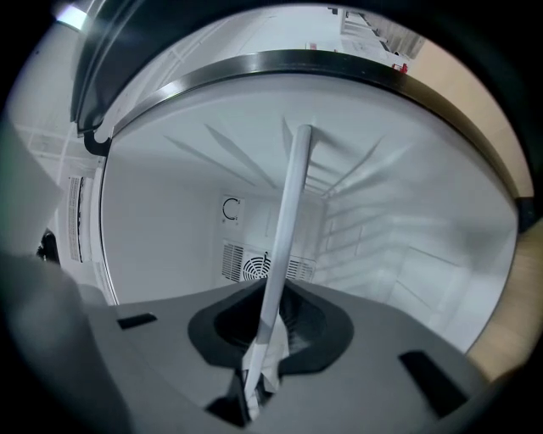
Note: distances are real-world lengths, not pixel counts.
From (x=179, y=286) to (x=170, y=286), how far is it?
0.064ft

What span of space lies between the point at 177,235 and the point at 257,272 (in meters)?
0.178

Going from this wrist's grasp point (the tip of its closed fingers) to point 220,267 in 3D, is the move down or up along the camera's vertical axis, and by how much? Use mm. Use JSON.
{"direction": "down", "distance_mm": 71}

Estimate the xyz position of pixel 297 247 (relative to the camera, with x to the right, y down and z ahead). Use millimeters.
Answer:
(47, 62, 253)

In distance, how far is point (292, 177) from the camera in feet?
0.217

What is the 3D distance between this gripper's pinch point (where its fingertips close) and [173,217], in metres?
0.204

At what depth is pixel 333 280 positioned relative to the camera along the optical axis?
0.238 meters

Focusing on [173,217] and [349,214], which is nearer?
[173,217]

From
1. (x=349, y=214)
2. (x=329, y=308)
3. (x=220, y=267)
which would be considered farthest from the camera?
(x=220, y=267)

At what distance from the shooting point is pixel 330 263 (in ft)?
0.789

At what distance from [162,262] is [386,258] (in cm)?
43.0

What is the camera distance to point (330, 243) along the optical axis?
0.240m

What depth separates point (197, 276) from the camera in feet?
0.810

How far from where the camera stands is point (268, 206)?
24.1cm

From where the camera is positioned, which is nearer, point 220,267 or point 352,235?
point 352,235

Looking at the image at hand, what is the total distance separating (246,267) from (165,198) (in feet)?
0.688

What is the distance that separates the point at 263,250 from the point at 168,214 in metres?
0.194

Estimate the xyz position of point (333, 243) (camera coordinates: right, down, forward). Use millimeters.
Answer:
(117, 54, 239)

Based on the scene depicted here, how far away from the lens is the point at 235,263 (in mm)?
274

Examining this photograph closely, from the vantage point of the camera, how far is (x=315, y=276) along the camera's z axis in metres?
0.248

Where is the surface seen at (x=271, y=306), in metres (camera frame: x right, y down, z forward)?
(-0.002, 0.057, 0.071)

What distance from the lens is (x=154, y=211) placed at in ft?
0.545

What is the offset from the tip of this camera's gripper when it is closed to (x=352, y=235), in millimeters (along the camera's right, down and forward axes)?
(162, -16, 122)

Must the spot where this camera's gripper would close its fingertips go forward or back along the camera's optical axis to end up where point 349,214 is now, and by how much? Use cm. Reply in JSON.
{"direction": "forward", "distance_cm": 12.1}

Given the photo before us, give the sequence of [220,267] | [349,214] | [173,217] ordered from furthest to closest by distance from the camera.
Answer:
[220,267] > [349,214] > [173,217]

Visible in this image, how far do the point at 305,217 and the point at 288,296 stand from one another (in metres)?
0.179
